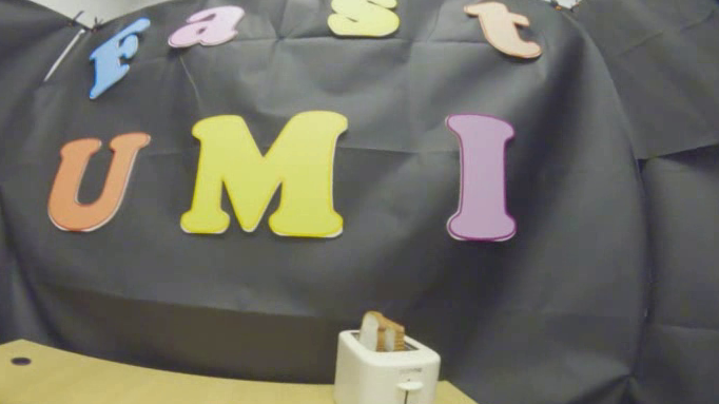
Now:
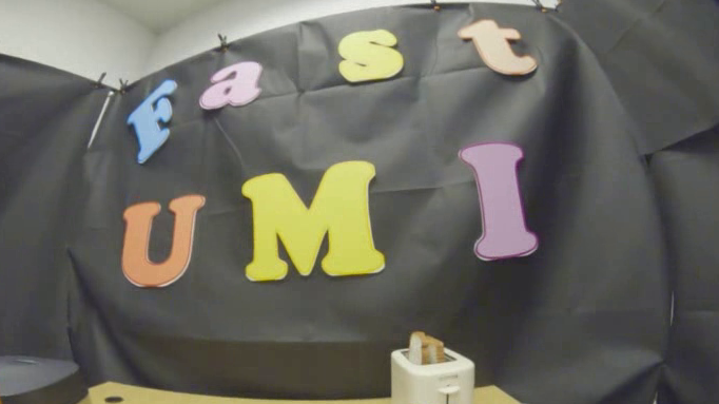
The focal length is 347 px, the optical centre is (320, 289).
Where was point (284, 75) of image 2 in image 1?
[266, 21]
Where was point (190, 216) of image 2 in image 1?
[130, 155]
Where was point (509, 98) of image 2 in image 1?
[507, 77]
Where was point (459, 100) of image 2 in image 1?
[452, 70]
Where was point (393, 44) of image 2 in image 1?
[392, 7]
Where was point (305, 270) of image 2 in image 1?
[249, 226]
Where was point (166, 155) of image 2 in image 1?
[119, 91]
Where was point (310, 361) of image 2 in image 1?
[240, 333]
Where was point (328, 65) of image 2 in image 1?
[316, 17]
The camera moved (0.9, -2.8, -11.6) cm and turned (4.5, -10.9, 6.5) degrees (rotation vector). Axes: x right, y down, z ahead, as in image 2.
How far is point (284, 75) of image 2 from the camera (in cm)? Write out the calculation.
In image 1: (266, 21)
Lens distortion: too large to triangulate
Depth ≈ 91.4 cm
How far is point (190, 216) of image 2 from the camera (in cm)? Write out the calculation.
In image 1: (130, 155)
Lens distortion: too large to triangulate
Depth ≈ 98.6 cm
